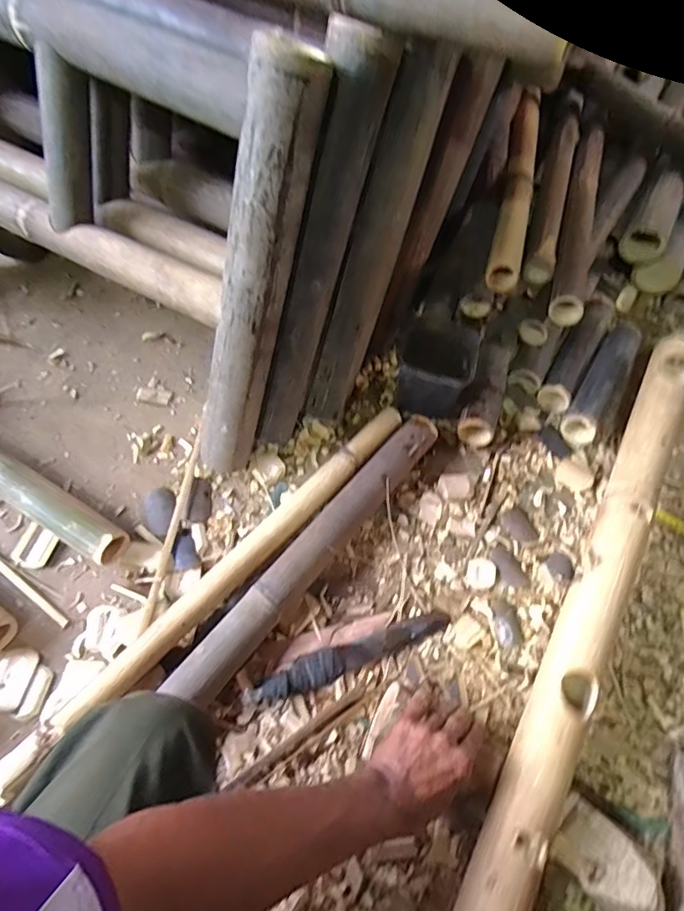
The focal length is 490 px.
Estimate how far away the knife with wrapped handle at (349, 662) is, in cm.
62.1
